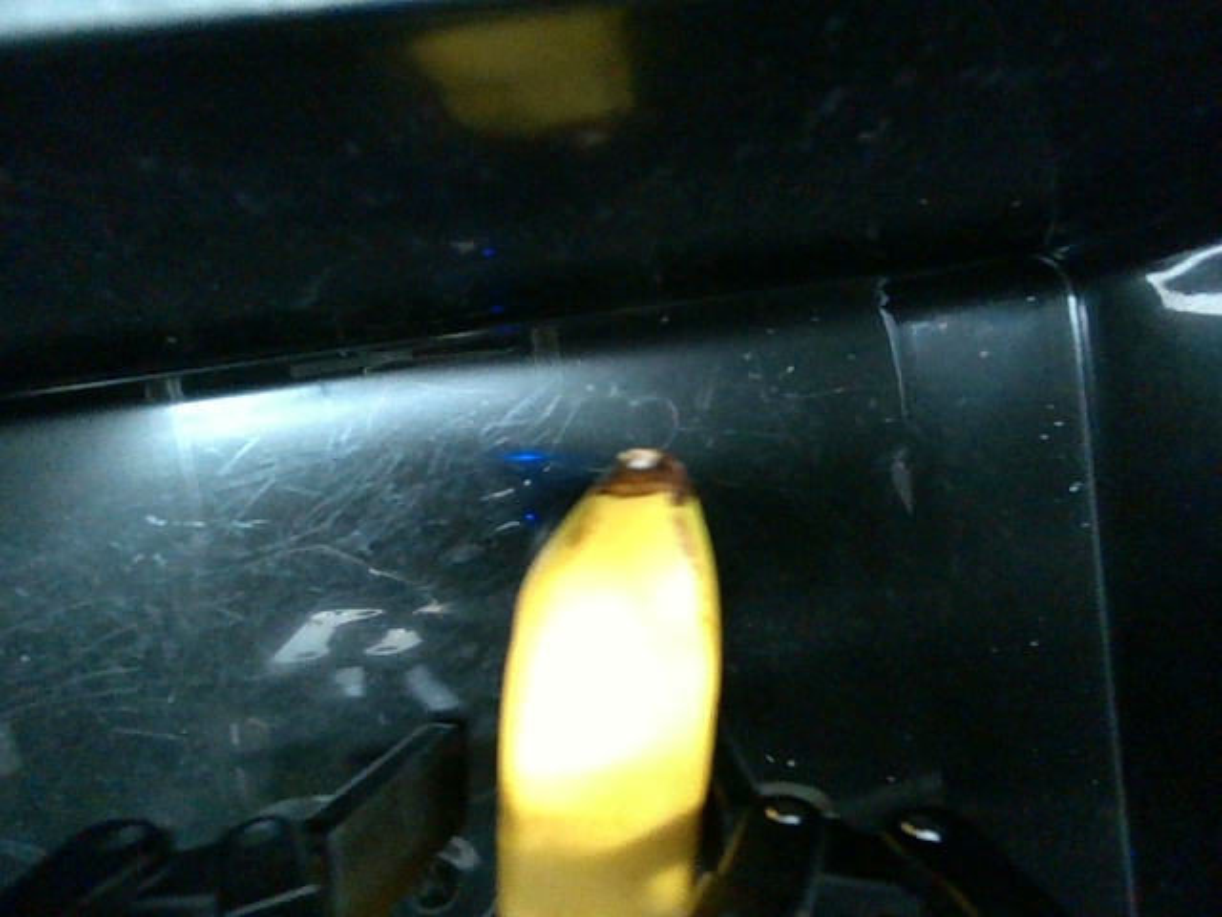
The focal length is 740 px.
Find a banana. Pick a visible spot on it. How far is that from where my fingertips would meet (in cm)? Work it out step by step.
Where the fingertips would meet: pixel (570, 746), depth ≈ 16.4 cm
Banana: pixel (613, 669), depth ≈ 10.2 cm
Ahead = object depth − fingertip depth = 10.2 − 16.4 = -6.2 cm
Right of the fingertips ≈ 1.0 cm
Down from the fingertips ≈ -3.4 cm
Straight-line distance = √(ahead² + right² + down²) = √((-6.2)² + 1.0² + (-3.4)²) = 7.1 cm
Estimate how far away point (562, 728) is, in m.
0.10
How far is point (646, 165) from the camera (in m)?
0.08
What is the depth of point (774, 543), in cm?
15.4
